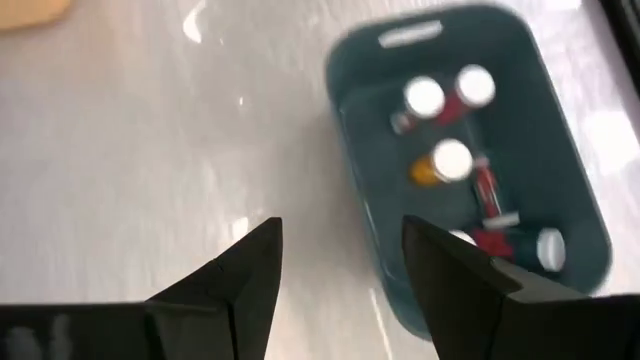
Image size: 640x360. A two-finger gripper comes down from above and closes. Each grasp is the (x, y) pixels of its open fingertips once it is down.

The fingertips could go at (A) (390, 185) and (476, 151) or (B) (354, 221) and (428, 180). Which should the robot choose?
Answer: A

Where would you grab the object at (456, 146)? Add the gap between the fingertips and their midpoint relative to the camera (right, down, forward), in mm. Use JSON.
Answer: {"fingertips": [[420, 139], [447, 196]], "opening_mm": 48, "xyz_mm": [88, -8, 246]}

